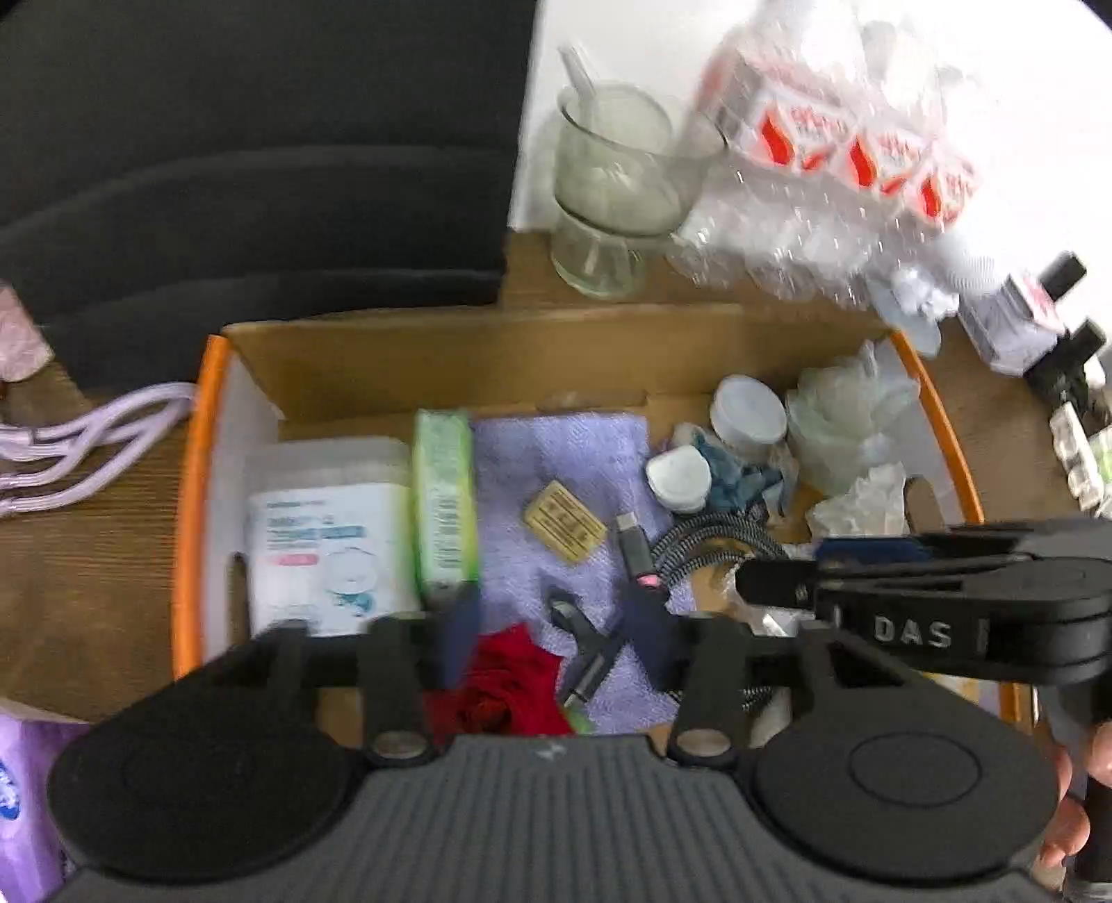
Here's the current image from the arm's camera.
Input: Tell me the distance from the viewpoint to the green packet @ x=445, y=501.
[a] 17.3 centimetres [b] 3.8 centimetres [c] 8.1 centimetres
Output: [a]
Input: Which is at a greater distance from the camera, the red flower @ x=514, y=687 or the orange-rimmed cardboard box @ x=187, y=501?
[a] the red flower [b] the orange-rimmed cardboard box
Output: [a]
Input: Determine the physical width of the green packet @ x=445, y=501.
[a] 4.5 centimetres [b] 1.0 centimetres [c] 0.5 centimetres [d] 2.2 centimetres
Output: [d]
Input: What's the as-the-crow-flies distance from the black paper bag @ x=243, y=139 to the red flower @ x=514, y=687?
[a] 21.4 centimetres [b] 13.3 centimetres [c] 8.3 centimetres
Output: [a]
